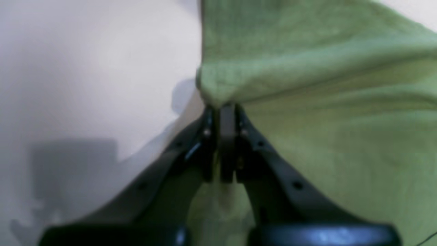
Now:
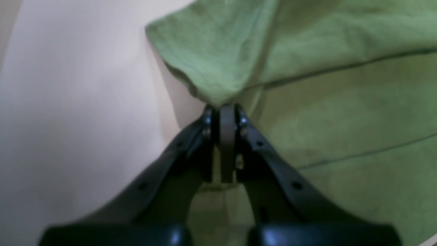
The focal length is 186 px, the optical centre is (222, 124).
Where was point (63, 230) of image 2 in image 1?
on the gripper
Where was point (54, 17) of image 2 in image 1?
[36, 31]
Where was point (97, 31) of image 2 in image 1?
[103, 75]
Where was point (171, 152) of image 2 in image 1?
on the gripper
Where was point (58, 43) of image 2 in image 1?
[33, 73]
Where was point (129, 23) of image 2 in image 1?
[155, 80]
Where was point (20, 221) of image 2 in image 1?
out of view
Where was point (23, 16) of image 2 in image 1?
out of view
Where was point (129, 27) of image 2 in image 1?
[154, 85]
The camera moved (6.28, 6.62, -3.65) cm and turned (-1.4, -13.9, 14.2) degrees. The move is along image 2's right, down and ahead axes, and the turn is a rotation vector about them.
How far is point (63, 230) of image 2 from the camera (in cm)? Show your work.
Same point in image 1: it moves with the camera, so can't triangulate
Depth ≈ 4.3 cm
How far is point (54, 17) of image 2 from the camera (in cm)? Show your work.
Same point in image 1: (36, 31)
Lens distortion: too large to triangulate
Depth ≈ 16.7 cm
